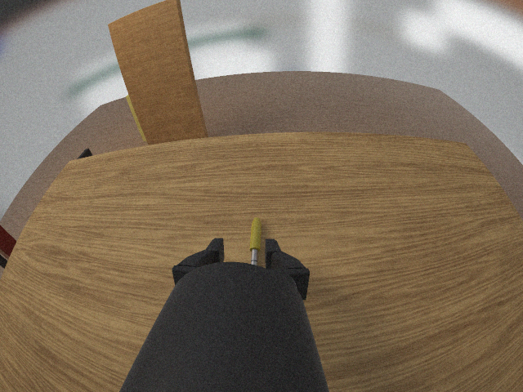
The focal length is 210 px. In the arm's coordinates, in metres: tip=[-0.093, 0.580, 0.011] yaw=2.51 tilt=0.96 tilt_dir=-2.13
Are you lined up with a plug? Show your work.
Plug: pixel (255, 240)
Where the gripper would land if lowered vertically: (248, 264)
Gap right in the picture ≈ 0.007 m
Gap up in the picture ≈ 0.021 m
Picture right, in the arm's axes = (cos(yaw), sin(yaw)) = (cos(2.51), sin(2.51)) = (-0.807, 0.590)
Picture up, in the arm's axes = (-sin(yaw), cos(yaw)) = (-0.590, -0.807)
Move = gap right * picture right + gap up * picture up = 0.007 * (-0.807, 0.590) + 0.021 * (-0.590, -0.807) = (-0.018, -0.013) m
New position = tip + move = (-0.093, 0.580) + (-0.018, -0.013) = (-0.111, 0.567) m
Distance to move = sqrt((-0.018)^2 + (-0.013)^2) = 0.022 m
Lined up (within 0.02 m)? 0.022 >= 0.02, so no
